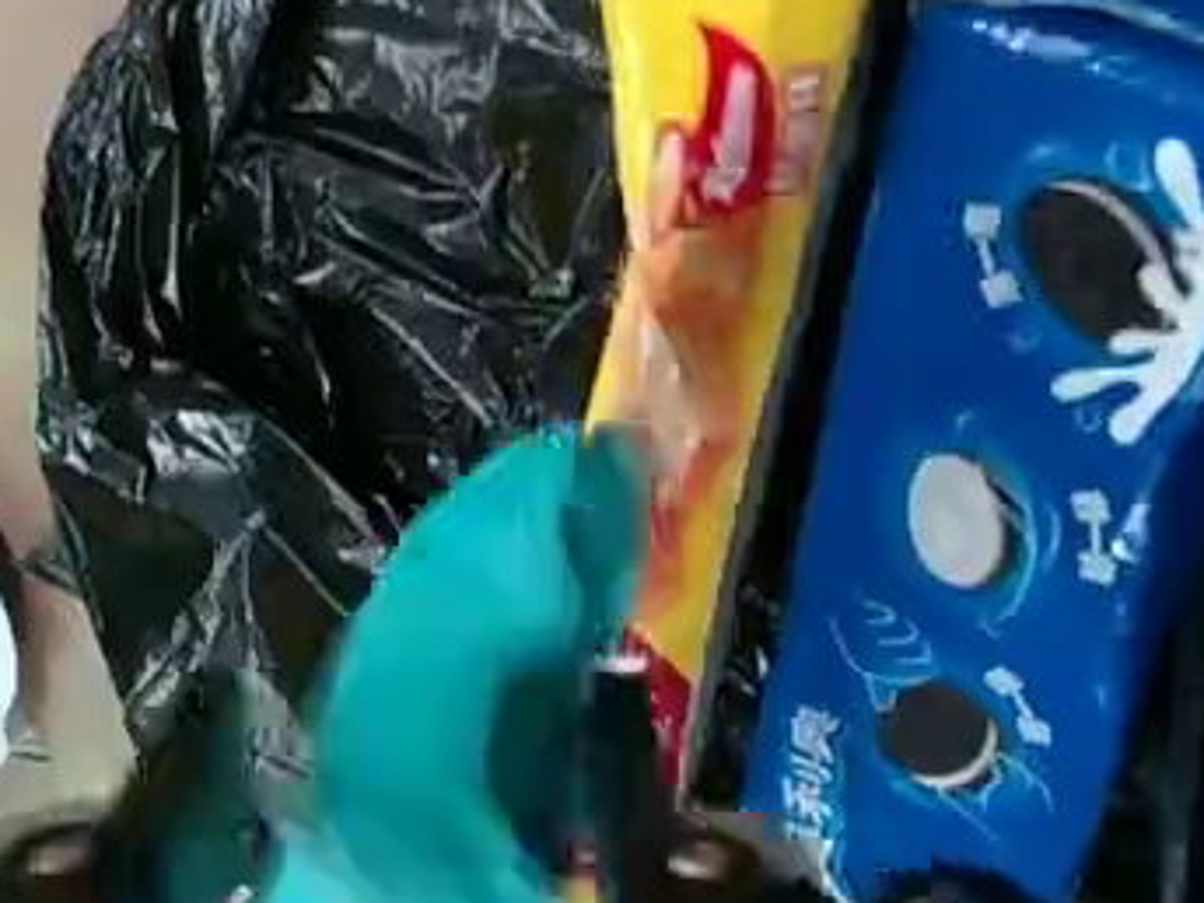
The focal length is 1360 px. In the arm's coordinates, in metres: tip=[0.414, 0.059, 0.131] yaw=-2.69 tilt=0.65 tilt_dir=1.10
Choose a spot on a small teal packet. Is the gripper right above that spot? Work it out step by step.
Small teal packet: pixel (432, 785)
Going straight down, the gripper lands at: (417, 739)
Gap right in the image ≈ 0.006 m
Gap up in the image ≈ 0.001 m
Image right, in the arm's axes = (cos(yaw), sin(yaw)) = (cos(-2.69), sin(-2.69)) = (-0.900, -0.436)
Image up, in the arm's axes = (-sin(yaw), cos(yaw)) = (0.436, -0.900)
Move = gap right * image right + gap up * image up = 0.006 * (-0.900, -0.436) + 0.001 * (0.436, -0.900) = (-0.005, -0.004) m
New position = tip + move = (0.414, 0.059) + (-0.005, -0.004) = (0.409, 0.055) m
Distance to move = sqrt((-0.005)^2 + (-0.004)^2) = 0.006 m
Lined up (within 0.02 m)? 0.006 < 0.02, so yes
